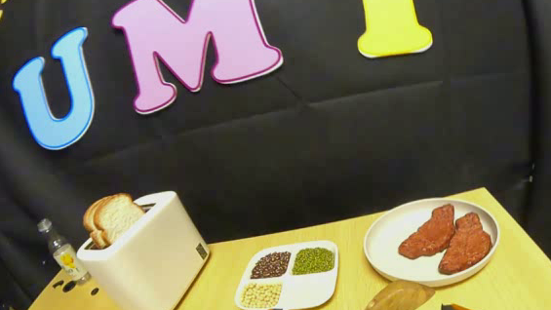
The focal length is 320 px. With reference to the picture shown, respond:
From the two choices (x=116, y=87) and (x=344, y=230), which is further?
(x=116, y=87)

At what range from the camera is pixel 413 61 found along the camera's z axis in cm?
58.5

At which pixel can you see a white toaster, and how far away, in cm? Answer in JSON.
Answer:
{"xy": [142, 263], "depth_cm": 43.7}

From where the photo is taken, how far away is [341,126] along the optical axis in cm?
64.5

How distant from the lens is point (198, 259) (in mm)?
564

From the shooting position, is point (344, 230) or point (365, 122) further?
point (365, 122)

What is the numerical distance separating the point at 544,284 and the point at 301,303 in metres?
0.32

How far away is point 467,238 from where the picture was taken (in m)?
0.35

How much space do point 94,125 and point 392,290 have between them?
2.645ft

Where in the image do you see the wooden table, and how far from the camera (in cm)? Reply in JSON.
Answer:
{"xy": [532, 293], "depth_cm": 23.5}

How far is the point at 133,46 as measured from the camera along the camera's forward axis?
63.6 centimetres

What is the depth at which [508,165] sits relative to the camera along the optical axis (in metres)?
0.62

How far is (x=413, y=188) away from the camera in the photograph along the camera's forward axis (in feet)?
2.19

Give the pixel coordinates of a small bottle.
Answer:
(59,254)

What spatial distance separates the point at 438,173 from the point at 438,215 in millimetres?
251

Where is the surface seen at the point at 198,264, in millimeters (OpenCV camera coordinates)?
(-160, 232, 560)

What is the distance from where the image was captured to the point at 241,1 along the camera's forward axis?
1.947 ft

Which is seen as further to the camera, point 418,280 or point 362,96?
point 362,96

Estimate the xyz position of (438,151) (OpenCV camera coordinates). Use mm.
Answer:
(362, -12, 633)

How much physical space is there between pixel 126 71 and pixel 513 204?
1.06 m
